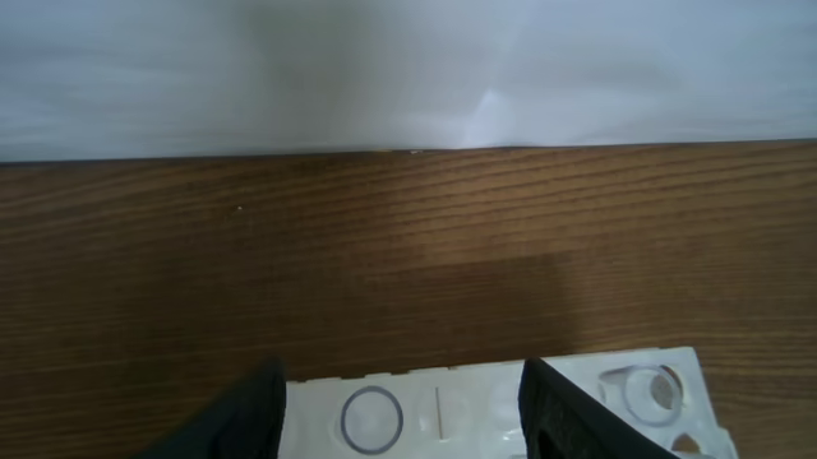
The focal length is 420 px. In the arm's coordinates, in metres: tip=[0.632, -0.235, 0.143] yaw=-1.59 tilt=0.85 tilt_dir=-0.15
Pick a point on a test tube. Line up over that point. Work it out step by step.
Test tube: at (372, 417)
Spot straight below the gripper: (387, 386)
Error right in the picture ≈ -0.005 m
Error up in the picture ≈ -0.010 m
Picture right, in the arm's axes = (cos(yaw), sin(yaw)) = (cos(-1.59), sin(-1.59)) = (-0.019, -1.000)
Picture up, in the arm's axes = (-sin(yaw), cos(yaw)) = (1.000, -0.019)
Move = error right × picture right + error up × picture up = -0.005 × (-0.019, -1.000) + (-0.010) × (1.000, -0.019) = (-0.010, 0.005) m
New position = tip + move = (0.632, -0.235) + (-0.010, 0.005) = (0.622, -0.230) m
Length of the move = √((-0.010)² + 0.005²) = 0.011 m
Lined up before the move (within 0.02 m)? 0.011 < 0.02, so yes
